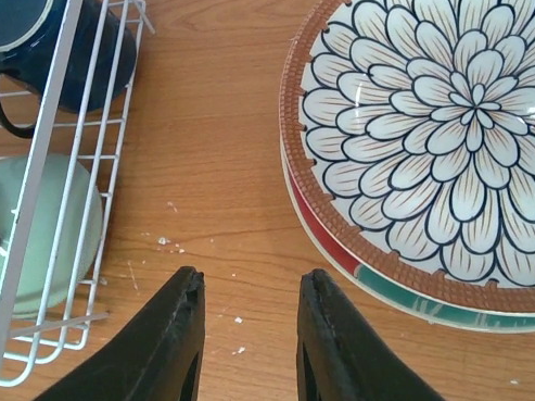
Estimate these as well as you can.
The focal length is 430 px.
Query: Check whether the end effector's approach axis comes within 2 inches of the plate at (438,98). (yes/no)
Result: No.
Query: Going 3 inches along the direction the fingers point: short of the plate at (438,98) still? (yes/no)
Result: Yes.
